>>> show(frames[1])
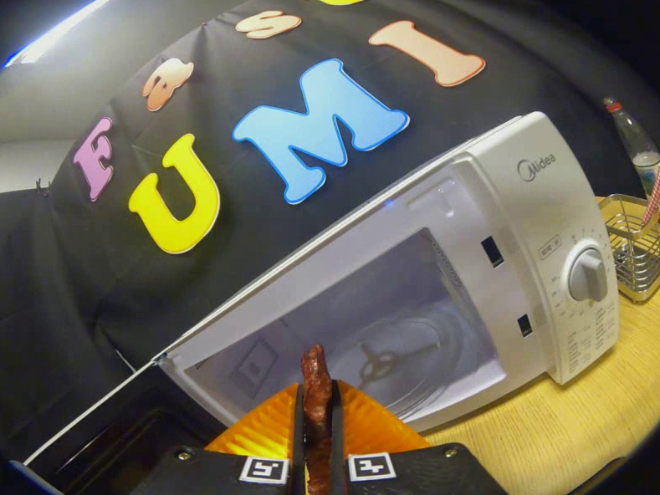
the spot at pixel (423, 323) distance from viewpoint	356 mm
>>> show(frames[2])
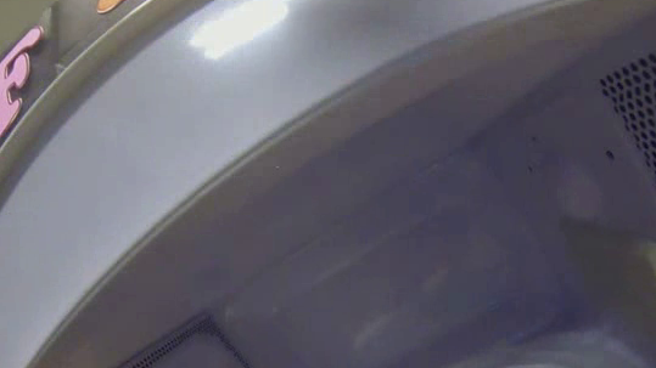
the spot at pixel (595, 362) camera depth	169 mm
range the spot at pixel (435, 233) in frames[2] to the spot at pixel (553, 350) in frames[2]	125 mm
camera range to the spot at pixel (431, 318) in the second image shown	276 mm
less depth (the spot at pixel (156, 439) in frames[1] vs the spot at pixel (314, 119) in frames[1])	the spot at pixel (156, 439) in frames[1]
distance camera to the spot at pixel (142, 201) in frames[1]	648 mm
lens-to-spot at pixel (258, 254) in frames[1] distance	613 mm
